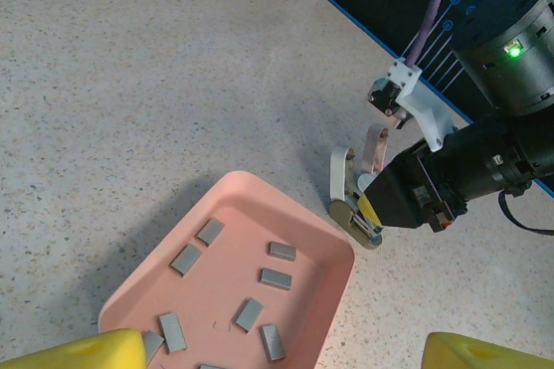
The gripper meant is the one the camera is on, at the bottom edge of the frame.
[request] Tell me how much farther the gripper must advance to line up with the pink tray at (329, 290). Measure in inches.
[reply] About 8 in
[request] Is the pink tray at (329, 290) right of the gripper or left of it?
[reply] Right
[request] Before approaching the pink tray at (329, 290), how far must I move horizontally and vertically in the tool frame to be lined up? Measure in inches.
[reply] Right by 2 in, down by 5 in
